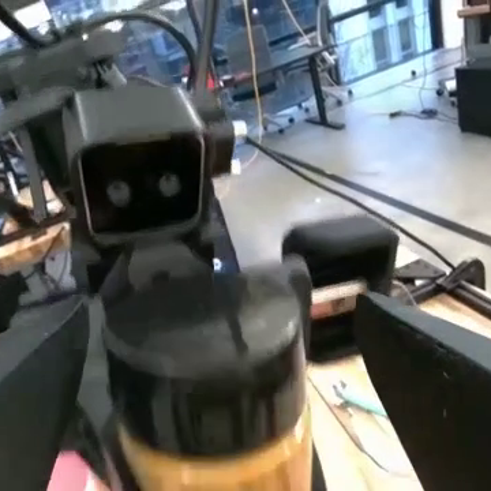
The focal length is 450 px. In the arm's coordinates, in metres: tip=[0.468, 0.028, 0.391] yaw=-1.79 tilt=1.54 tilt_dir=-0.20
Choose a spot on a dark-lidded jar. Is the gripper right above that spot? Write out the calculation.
Dark-lidded jar: pixel (202, 334)
Going straight down, the gripper lands at: (233, 318)
Error right in the picture ≈ -0.005 m
Error up in the picture ≈ -0.019 m
Picture right, in the arm's axes = (cos(yaw), sin(yaw)) = (cos(-1.79), sin(-1.79)) = (-0.217, -0.976)
Picture up, in the arm's axes = (-sin(yaw), cos(yaw)) = (0.976, -0.217)
Move = error right × picture right + error up × picture up = -0.005 × (-0.217, -0.976) + (-0.019) × (0.976, -0.217) = (-0.017, 0.009) m
Target = tip + move = (0.468, 0.028) + (-0.017, 0.009) = (0.451, 0.037) m
Distance to move = √((-0.017)² + 0.009²) = 0.019 m
Lined up (within 0.02 m)? 0.019 < 0.02, so yes
